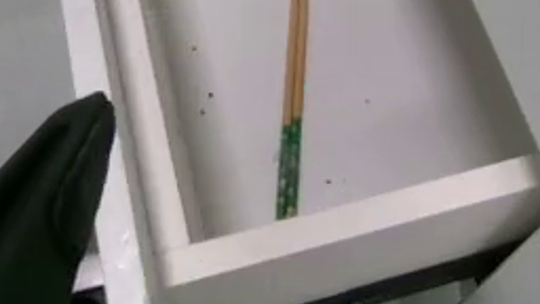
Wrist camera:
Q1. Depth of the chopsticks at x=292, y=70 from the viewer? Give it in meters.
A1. Roughly 0.541m.

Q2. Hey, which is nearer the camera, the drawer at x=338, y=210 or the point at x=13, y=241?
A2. That's the point at x=13, y=241.

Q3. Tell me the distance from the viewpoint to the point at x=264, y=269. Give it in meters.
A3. That's 0.360m.

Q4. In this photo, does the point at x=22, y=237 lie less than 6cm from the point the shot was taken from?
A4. No.

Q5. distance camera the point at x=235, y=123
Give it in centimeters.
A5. 52.9cm, roughly.

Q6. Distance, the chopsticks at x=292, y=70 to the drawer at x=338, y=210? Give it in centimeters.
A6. ~20.9cm

